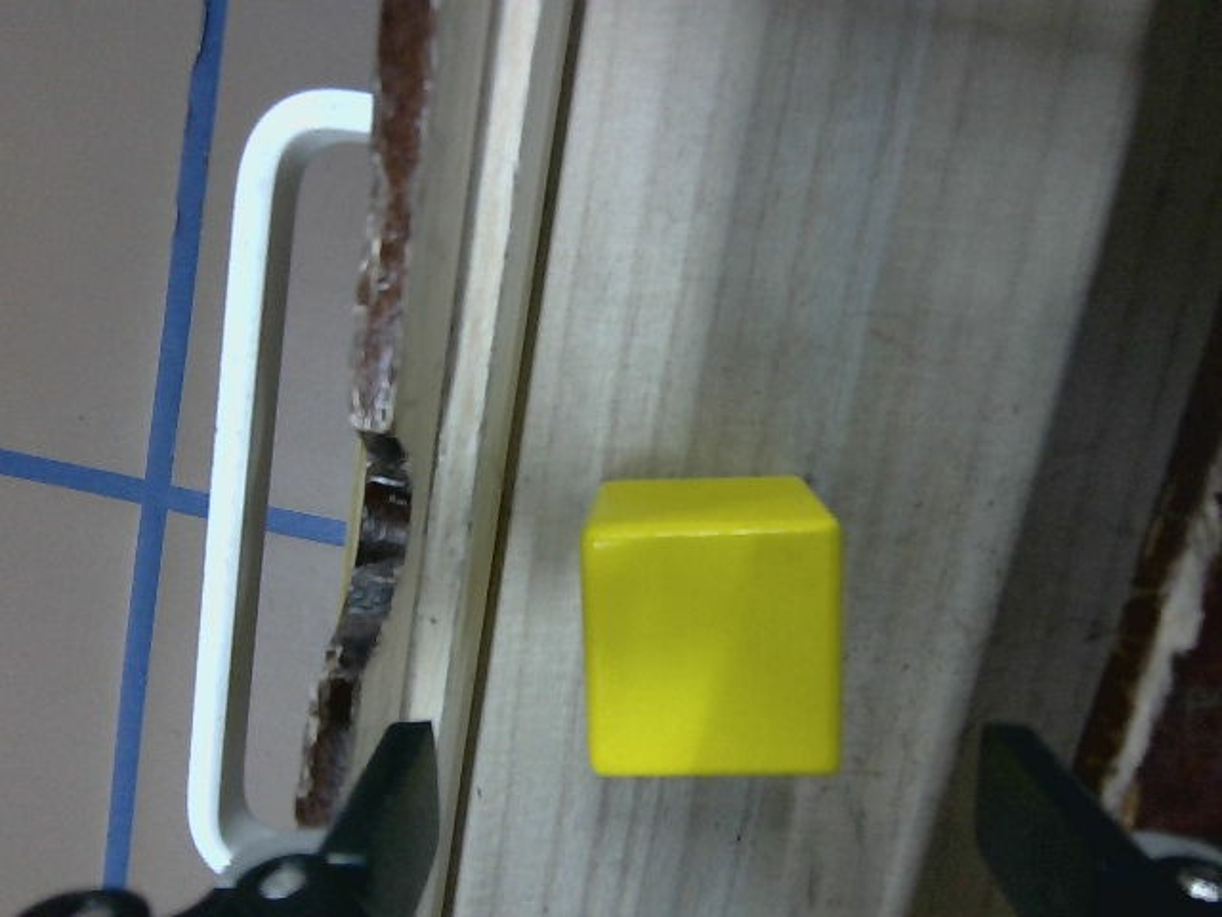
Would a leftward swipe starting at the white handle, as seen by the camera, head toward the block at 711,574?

no

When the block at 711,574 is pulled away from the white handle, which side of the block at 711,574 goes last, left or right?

left

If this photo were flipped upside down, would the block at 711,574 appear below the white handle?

no

